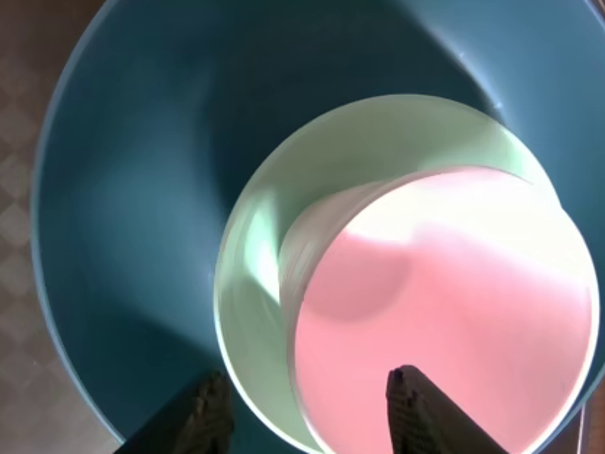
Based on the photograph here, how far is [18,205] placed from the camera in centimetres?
16.8

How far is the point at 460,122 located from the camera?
0.15 meters

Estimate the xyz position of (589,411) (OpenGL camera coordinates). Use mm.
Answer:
(142, -91, -231)

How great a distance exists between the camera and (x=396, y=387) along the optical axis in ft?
0.28

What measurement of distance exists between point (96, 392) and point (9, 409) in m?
0.07

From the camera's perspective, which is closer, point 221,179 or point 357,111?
point 357,111

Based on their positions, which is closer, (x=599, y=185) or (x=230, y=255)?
(x=230, y=255)

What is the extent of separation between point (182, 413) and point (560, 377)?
9.2 centimetres

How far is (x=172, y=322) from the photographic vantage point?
0.17 meters

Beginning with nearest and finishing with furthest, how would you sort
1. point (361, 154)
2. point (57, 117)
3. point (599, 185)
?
1. point (57, 117)
2. point (361, 154)
3. point (599, 185)

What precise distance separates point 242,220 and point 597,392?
0.677ft

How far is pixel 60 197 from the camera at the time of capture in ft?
0.43

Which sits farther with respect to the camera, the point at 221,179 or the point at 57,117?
the point at 221,179

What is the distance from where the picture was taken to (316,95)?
18.5cm

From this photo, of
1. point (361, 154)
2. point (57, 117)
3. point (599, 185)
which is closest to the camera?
point (57, 117)

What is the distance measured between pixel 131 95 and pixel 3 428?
13.3cm

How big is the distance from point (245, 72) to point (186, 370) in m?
0.11

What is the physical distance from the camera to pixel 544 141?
185 mm

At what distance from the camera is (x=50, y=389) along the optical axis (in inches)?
6.98

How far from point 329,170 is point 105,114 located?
0.224 ft

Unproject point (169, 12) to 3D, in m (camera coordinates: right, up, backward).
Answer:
(-0.039, 0.063, -0.138)

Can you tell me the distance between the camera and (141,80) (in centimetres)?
14.5

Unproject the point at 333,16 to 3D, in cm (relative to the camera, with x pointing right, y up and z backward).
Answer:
(1.2, 7.8, -17.5)
